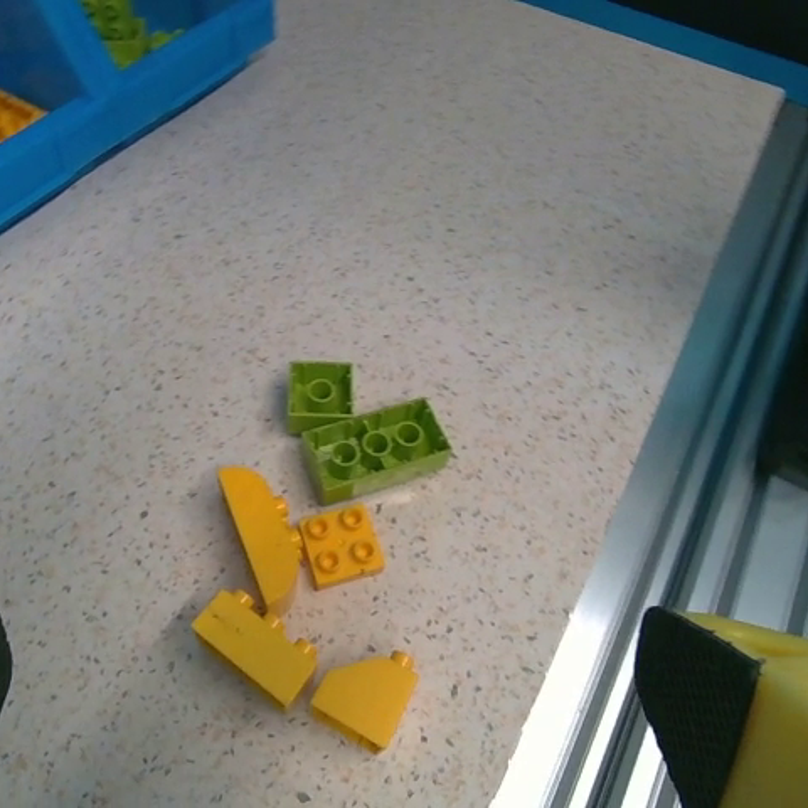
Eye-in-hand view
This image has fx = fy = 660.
[request] If the gripper and the aluminium rail at (652, 556) were listed in the camera's left-to-right order, would the aluminium rail at (652, 556) come first?
[reply] No
[request] To approach the aluminium rail at (652, 556) from its side facing away from the gripper, should you come in from the left or right, in the camera's view?
[reply] Right
[request] With y measured downward from the top of the image, whose center has the higher y number, the aluminium rail at (652, 556) or the small green brick at (318, 394)?
[reply] The aluminium rail
